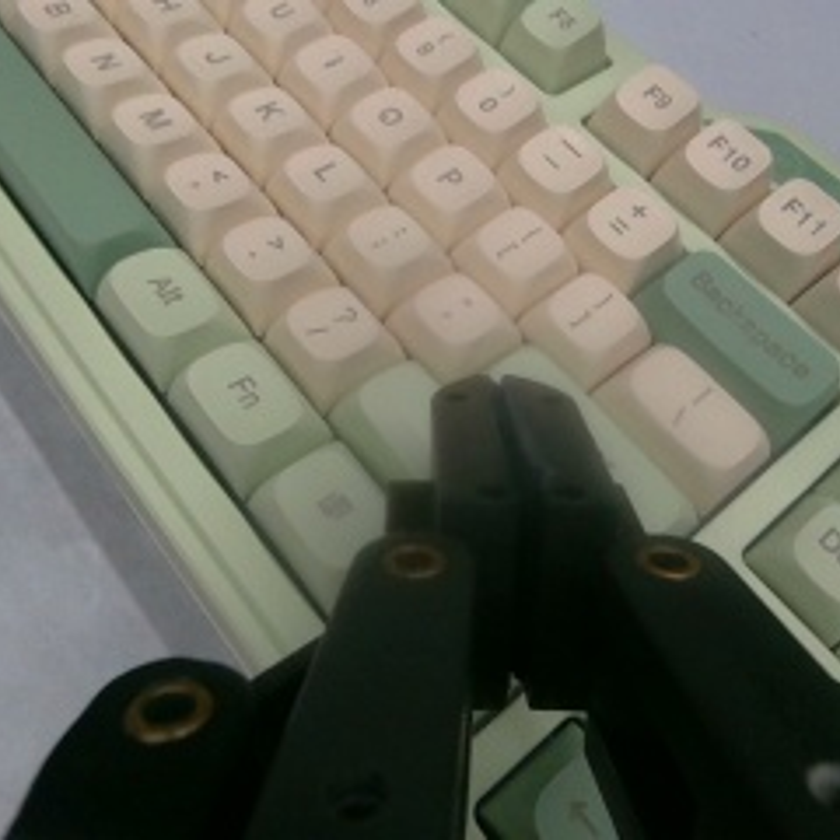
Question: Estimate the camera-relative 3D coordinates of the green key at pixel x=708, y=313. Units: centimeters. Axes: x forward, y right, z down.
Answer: (13.2, 4.8, -1.9)

